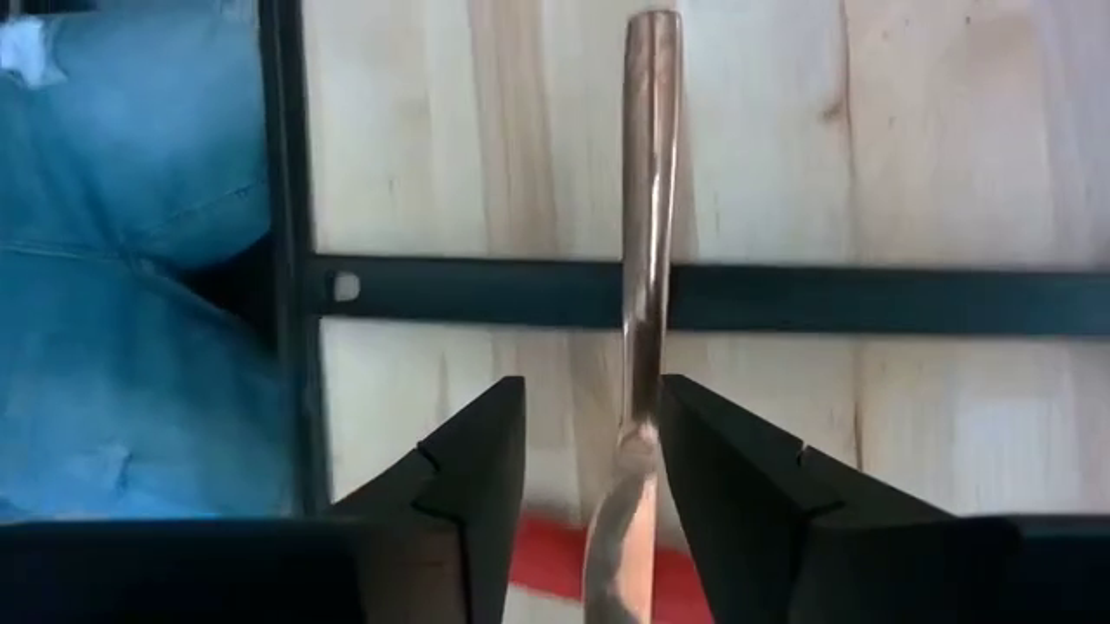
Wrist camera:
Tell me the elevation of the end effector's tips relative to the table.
The tips are 7.0cm up.
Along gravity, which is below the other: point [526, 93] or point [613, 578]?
Point [526, 93] is lower.
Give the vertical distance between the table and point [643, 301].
It's 2.1cm up.
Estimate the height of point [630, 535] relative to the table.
It's 2.4cm up.
